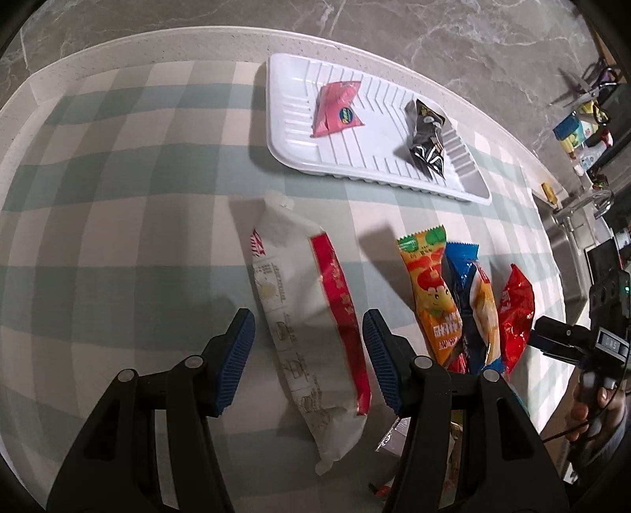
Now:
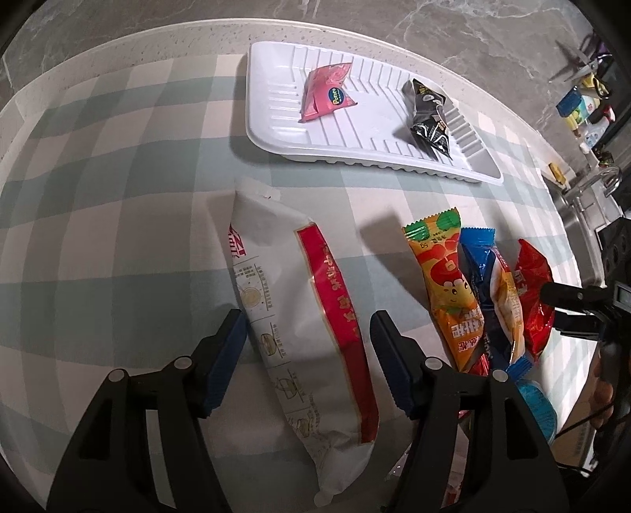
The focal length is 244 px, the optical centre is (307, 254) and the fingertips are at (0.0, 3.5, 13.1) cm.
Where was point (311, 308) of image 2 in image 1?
[318, 302]
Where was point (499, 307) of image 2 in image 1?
[477, 313]
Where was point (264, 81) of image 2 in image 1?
[280, 94]
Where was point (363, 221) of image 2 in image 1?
[362, 232]
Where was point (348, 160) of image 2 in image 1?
[353, 177]
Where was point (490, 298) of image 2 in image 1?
[469, 305]
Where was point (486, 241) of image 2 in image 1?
[469, 255]
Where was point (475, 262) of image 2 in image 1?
[457, 273]
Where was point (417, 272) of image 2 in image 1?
[406, 278]
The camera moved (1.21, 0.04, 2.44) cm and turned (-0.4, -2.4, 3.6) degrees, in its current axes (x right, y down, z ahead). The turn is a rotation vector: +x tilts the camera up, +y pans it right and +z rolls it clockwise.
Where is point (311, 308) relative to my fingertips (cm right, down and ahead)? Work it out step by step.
In image 1: (318, 302)
Lens distortion: small
Without the rotation = (318, 302) rotated by (0.4, 2.4, -3.6) degrees = (331, 299)
Disparity in x = 331 − 311 = 20 px
Pixels from centre = 331 − 307 = 24 px
Depth = (focal length × move right − pixels from centre × move ahead) / disparity = (244 × 1.21 − 24 × 2.44) / 20 = (295.24 − 58.56) / 20 = 236.68 / 20 = 11.8 cm
Right of the camera = (x − centre x) × depth / focal length = (311 − 307) × 11.8 / 244 = 0.2 cm
Down from the camera = (y − centre y) × depth / focal length = (308 − 254) × 11.8 / 244 = 2.6 cm
Offset = (right, down, depth) − fingertips = (0.2, 2.6, 11.8) − (0.0, 3.5, 13.1) = (0.2, -0.9, -1.3) cm
Between the fingers? maybe
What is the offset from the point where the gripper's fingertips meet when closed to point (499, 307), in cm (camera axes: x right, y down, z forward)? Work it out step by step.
In image 1: (477, 313)
Lens distortion: too large to triangulate
Depth by eye ≈ 13.7 cm
Right of the camera ≈ 14.3 cm
Down from the camera ≈ 3.9 cm
Offset = (right, down, depth) − fingertips = (14.3, 3.9, 13.7) − (0.0, 3.5, 13.1) = (14.3, 0.4, 0.6) cm
Between the fingers? no
